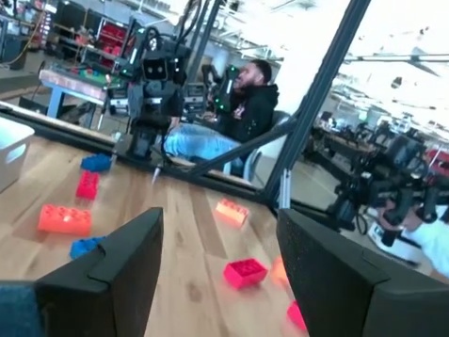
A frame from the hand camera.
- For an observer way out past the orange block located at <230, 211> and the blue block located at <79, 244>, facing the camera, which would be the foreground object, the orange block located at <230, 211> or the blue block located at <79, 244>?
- The orange block.
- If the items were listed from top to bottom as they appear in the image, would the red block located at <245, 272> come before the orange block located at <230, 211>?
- No.
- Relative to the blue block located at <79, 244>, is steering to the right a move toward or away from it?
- Away from.
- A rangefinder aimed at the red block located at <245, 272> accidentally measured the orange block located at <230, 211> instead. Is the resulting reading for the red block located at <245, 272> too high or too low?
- Too high.
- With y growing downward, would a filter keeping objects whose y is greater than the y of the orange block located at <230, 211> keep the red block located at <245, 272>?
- Yes.
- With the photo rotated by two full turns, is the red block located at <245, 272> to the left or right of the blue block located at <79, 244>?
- Right.
